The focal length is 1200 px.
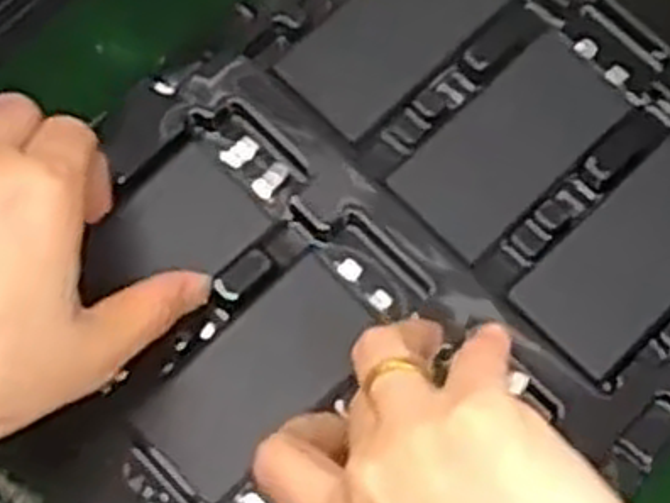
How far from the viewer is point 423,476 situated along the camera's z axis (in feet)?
0.978

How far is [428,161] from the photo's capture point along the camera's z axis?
1.376 feet

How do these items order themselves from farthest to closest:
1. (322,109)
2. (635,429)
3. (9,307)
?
(322,109) > (635,429) > (9,307)

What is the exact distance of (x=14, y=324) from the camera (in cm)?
33.2

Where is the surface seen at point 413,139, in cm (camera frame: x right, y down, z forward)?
(2.8, -3.9, 42.2)

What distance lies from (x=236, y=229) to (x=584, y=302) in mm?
122

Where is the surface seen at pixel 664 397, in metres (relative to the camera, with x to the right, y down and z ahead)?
(0.107, 0.047, 0.383)

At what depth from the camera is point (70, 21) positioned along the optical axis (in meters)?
0.455

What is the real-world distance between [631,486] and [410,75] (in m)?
0.163

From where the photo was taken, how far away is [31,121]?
0.384 m

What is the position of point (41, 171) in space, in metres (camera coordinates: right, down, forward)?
(-0.085, -0.023, 0.354)

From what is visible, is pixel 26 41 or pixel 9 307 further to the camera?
pixel 26 41

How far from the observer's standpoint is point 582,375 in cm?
39.0

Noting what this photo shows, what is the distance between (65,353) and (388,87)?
0.154m

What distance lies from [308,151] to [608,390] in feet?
0.435

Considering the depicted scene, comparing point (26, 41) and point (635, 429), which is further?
point (26, 41)

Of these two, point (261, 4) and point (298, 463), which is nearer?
point (298, 463)

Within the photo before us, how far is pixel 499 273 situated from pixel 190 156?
0.379ft

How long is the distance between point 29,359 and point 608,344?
0.184 metres

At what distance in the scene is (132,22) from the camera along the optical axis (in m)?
0.454

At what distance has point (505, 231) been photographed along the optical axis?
40.8 cm

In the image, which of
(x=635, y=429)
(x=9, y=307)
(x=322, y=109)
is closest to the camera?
(x=9, y=307)

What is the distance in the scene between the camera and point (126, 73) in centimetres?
45.2
